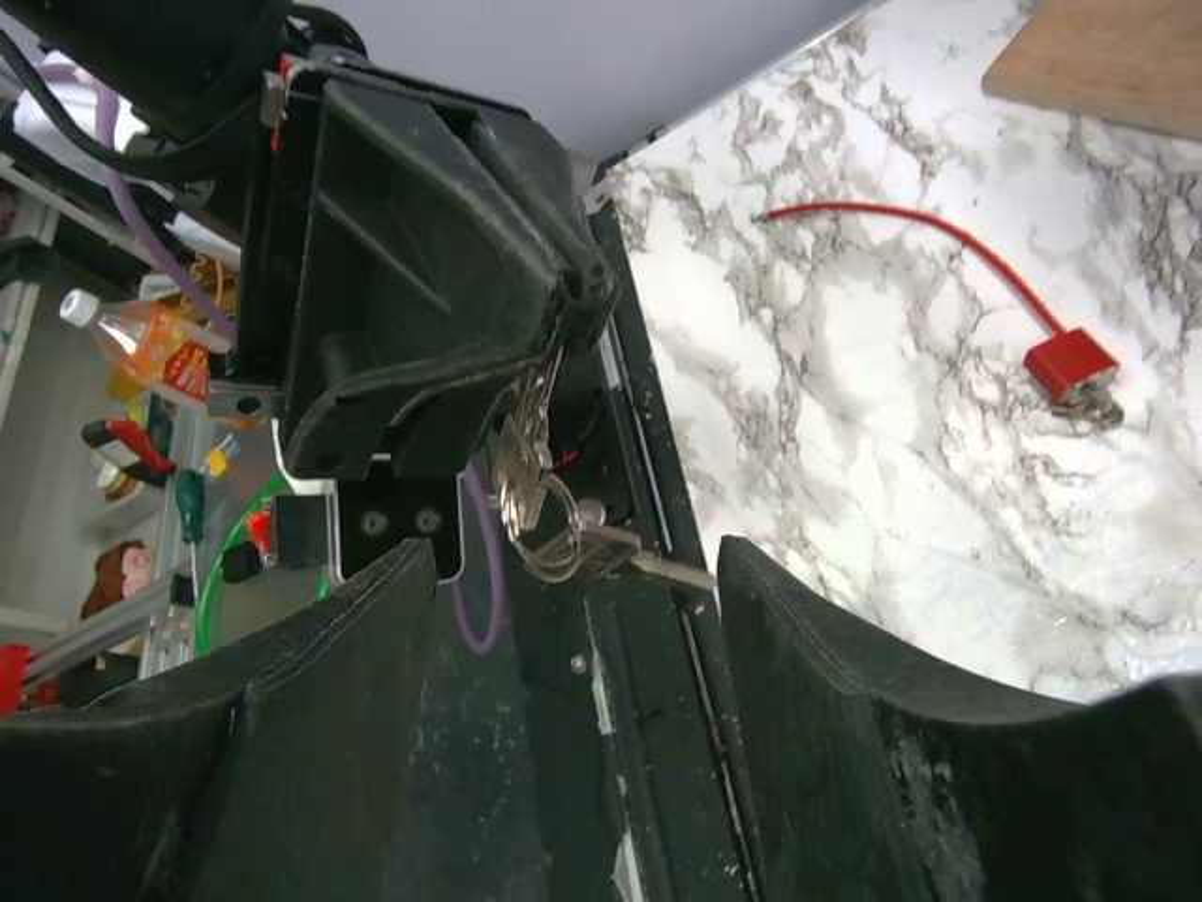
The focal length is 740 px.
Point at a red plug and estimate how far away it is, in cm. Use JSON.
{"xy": [1071, 365], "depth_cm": 38.7}
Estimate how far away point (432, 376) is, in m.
0.147
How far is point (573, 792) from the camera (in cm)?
46.2
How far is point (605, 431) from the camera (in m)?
0.553
